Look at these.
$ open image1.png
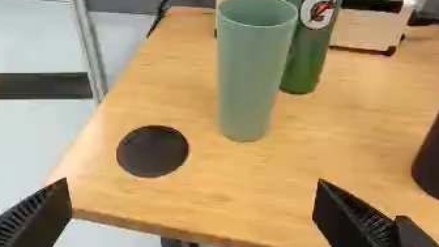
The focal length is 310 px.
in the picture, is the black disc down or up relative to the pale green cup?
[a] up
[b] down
[b]
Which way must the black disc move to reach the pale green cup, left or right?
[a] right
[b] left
[a]
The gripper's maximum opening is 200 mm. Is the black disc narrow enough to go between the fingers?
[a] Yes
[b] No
[a]
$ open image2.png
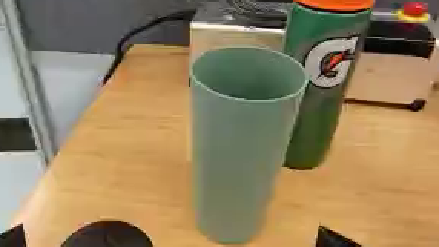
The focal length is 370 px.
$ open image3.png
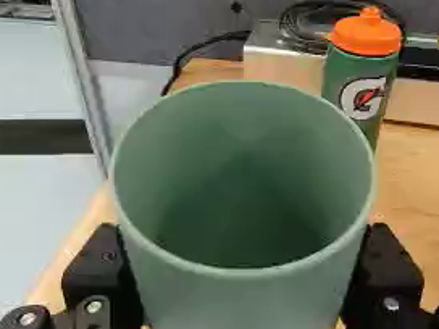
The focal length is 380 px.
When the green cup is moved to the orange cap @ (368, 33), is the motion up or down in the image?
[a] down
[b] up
[b]
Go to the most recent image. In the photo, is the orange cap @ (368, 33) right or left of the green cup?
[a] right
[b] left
[a]
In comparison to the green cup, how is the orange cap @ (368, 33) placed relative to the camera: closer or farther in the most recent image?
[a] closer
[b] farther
[b]
